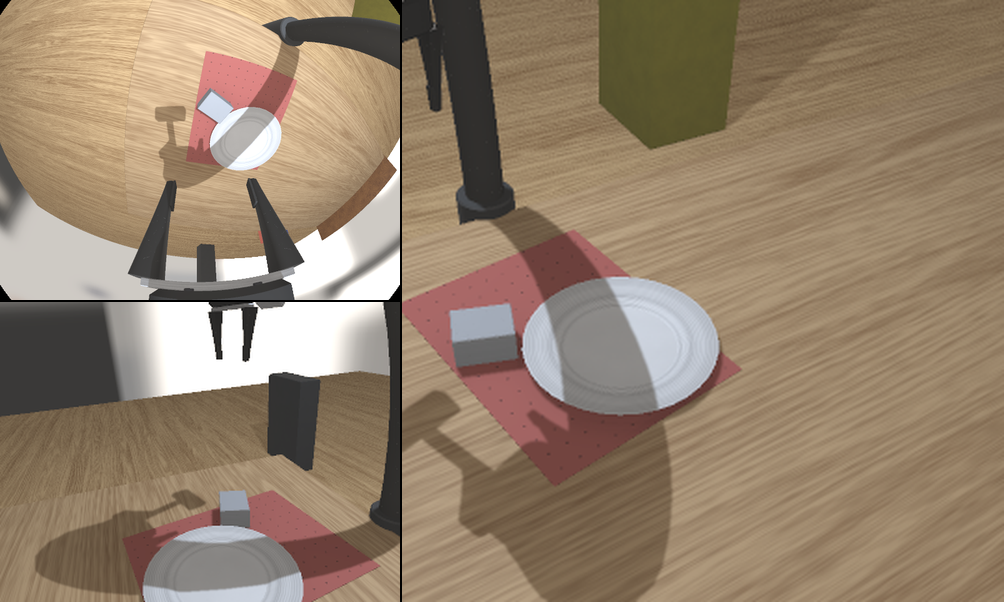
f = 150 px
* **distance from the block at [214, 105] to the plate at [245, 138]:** 179 millimetres.
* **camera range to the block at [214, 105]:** 380 millimetres.
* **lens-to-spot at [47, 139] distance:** 1204 millimetres.
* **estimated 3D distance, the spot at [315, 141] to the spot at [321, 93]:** 206 millimetres.
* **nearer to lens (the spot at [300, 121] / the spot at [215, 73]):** The spot at [215, 73].
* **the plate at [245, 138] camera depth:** 491 millimetres.
